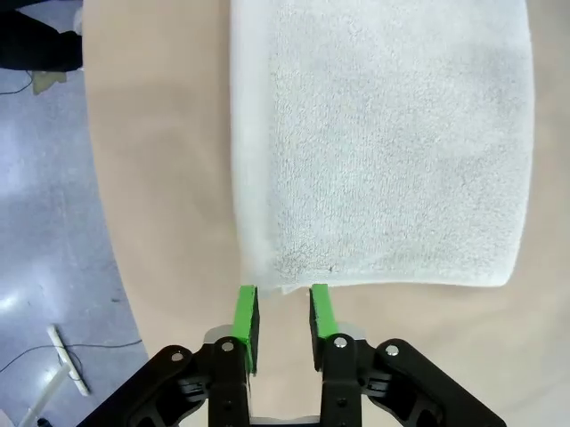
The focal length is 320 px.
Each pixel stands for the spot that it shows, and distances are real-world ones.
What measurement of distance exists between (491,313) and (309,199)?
162 mm

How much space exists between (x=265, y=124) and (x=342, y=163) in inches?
1.78

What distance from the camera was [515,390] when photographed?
227mm

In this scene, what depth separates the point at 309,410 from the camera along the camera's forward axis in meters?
0.229

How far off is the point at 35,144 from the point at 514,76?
1502mm

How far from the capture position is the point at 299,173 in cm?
17.1

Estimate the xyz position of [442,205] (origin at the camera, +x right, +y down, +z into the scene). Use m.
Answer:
(0.093, -0.008, 0.174)

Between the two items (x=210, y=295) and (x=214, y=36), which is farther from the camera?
(x=210, y=295)

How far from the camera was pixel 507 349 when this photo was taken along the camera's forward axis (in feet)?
0.686

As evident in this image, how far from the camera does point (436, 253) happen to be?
0.183 meters

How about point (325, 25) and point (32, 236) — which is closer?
point (325, 25)

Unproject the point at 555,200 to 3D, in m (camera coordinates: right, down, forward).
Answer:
(0.191, -0.013, 0.170)

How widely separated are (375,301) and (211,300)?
104 mm

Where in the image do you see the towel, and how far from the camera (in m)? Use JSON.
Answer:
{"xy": [384, 141], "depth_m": 0.164}

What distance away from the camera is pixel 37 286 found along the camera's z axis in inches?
50.00

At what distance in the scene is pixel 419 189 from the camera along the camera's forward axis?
17.1 cm

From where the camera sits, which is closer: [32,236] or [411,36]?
[411,36]

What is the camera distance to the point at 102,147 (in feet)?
0.557
